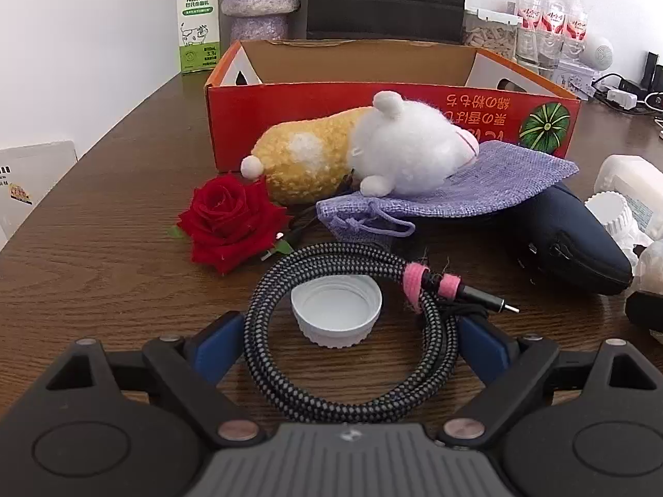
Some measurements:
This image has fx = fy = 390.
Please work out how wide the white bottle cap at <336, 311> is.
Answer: The width of the white bottle cap at <336, 311> is 3.8 cm.
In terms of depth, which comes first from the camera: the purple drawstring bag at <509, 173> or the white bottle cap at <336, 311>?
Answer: When the purple drawstring bag at <509, 173> and the white bottle cap at <336, 311> are compared by distance to the camera, the closer is the white bottle cap.
